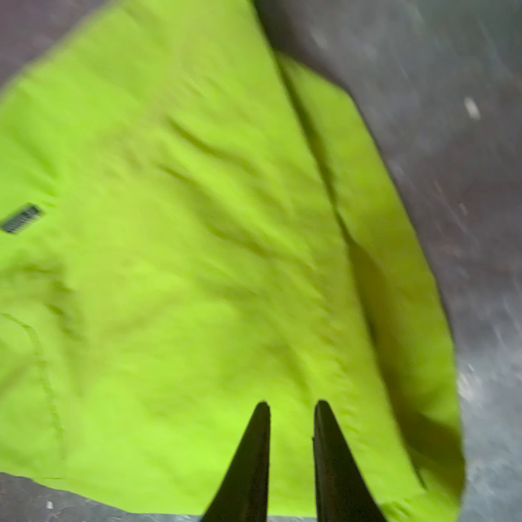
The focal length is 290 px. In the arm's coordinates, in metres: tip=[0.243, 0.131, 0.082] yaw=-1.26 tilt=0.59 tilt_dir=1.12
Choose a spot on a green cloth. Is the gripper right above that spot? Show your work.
Green cloth: at (215, 276)
Spot straight below the gripper: (332, 357)
Error right in the picture ≈ -0.057 m
Error up in the picture ≈ 0.035 m
Picture right, in the arm's axes = (cos(yaw), sin(yaw)) = (cos(-1.26), sin(-1.26)) = (0.306, -0.952)
Picture up, in the arm's axes = (-sin(yaw), cos(yaw)) = (0.952, 0.306)
Move = error right * picture right + error up * picture up = -0.057 * (0.306, -0.952) + 0.035 * (0.952, 0.306) = (0.016, 0.065) m
Target = tip + move = (0.243, 0.131) + (0.016, 0.065) = (0.259, 0.196) m
Length of the move = sqrt(0.016^2 + 0.065^2) = 0.067 m
Lined up (within 0.02 m)? 0.067 >= 0.02, so no
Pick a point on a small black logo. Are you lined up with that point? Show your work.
Small black logo: at (29, 214)
Spot straight below the gripper: (332, 357)
Error right in the picture ≈ -0.218 m
Error up in the picture ≈ 0.069 m
Picture right, in the arm's axes = (cos(yaw), sin(yaw)) = (cos(-1.26), sin(-1.26)) = (0.306, -0.952)
Picture up, in the arm's axes = (-sin(yaw), cos(yaw)) = (0.952, 0.306)
Move = error right * picture right + error up * picture up = -0.218 * (0.306, -0.952) + 0.069 * (0.952, 0.306) = (-0.001, 0.229) m
Target = tip + move = (0.243, 0.131) + (-0.001, 0.229) = (0.242, 0.360) m
Length of the move = sqrt((-0.001)^2 + 0.229^2) = 0.229 m
Lined up (within 0.02 m)? 0.229 >= 0.02, so no
